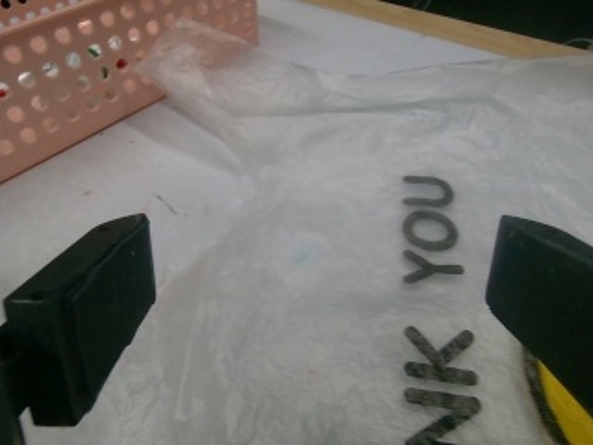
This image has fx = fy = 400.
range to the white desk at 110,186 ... 243 mm
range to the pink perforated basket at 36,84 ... 232 mm
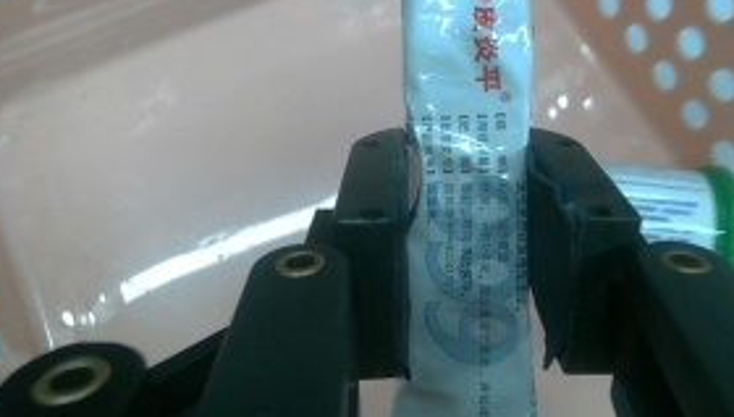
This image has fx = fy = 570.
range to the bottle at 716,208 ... 129 mm
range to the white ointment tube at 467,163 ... 89 mm
